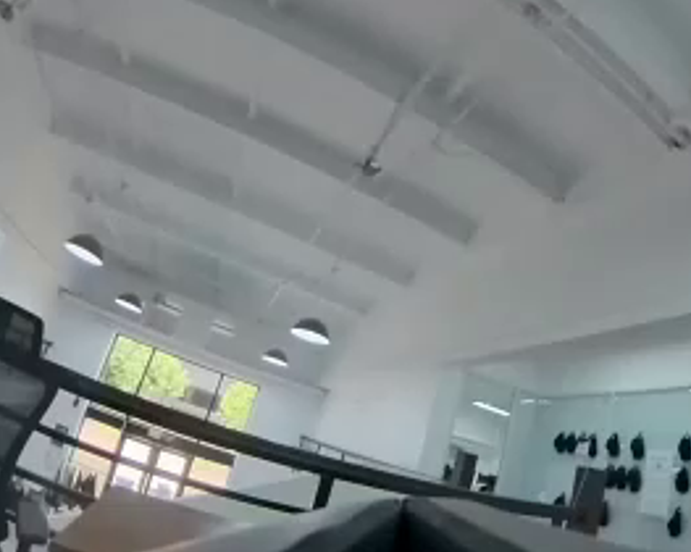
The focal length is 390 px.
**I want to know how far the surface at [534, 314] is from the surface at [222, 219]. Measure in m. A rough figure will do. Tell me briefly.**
Roughly 4.5 meters.

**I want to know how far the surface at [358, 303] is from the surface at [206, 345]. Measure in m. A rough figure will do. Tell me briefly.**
Roughly 2.8 meters.

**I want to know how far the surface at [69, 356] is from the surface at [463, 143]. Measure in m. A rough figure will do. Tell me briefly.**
Roughly 7.0 meters.

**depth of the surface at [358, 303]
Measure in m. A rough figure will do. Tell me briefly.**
Close to 6.9 meters.

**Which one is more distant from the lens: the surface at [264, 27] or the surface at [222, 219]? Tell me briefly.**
The surface at [222, 219] is further.

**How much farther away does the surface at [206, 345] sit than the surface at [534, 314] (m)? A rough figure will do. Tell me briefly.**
3.8 meters behind.

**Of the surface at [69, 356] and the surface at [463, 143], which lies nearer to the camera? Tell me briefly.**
The surface at [463, 143] is closest.

